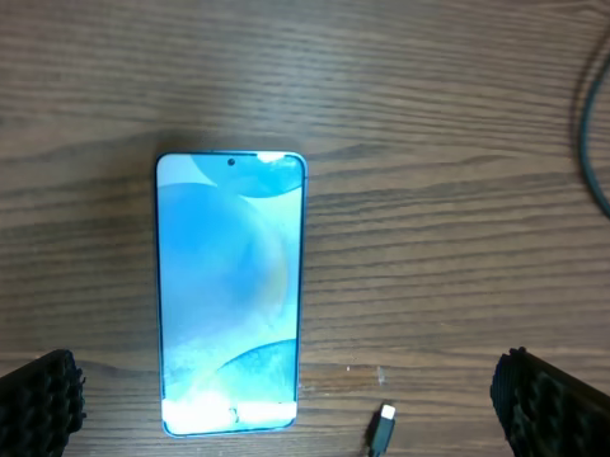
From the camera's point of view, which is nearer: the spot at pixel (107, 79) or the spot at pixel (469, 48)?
the spot at pixel (107, 79)

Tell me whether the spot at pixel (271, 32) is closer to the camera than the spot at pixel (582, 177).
yes

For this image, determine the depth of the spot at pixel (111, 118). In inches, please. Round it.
8 inches

